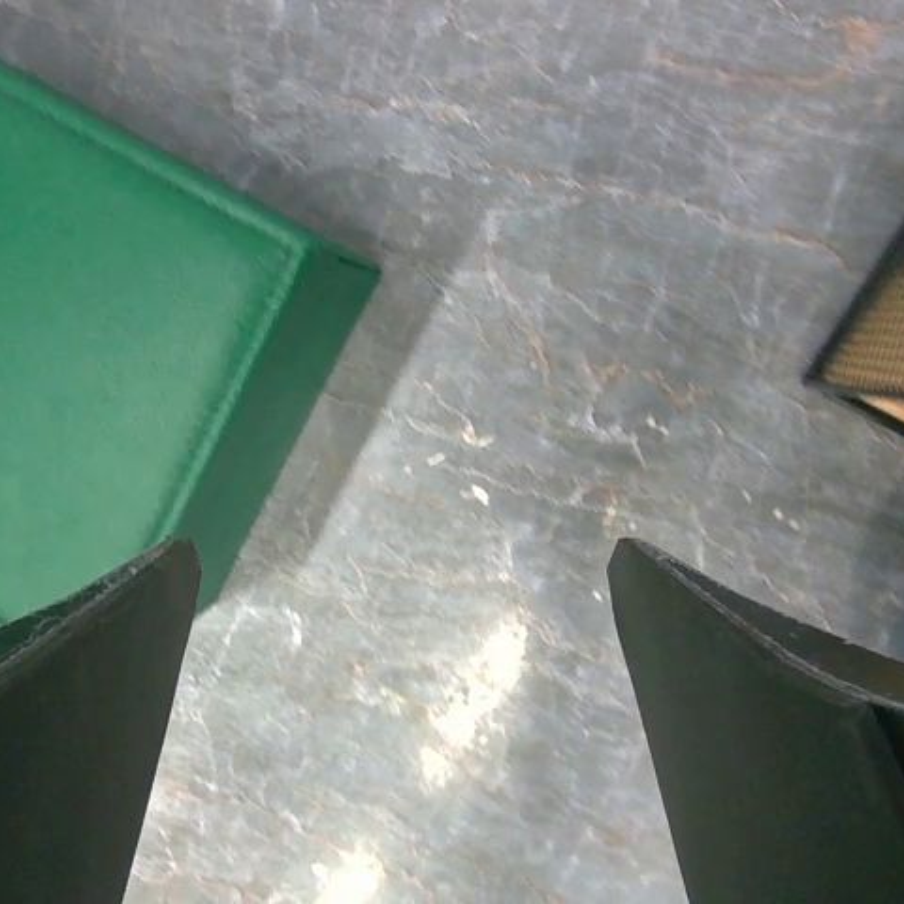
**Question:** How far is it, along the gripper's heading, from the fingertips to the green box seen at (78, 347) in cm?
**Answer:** 9.9 centimeters.

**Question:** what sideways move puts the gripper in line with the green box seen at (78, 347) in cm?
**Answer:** 10.4 centimeters to the left.

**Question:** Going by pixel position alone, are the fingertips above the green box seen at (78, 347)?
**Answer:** No.

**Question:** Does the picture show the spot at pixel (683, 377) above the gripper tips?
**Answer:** Yes.

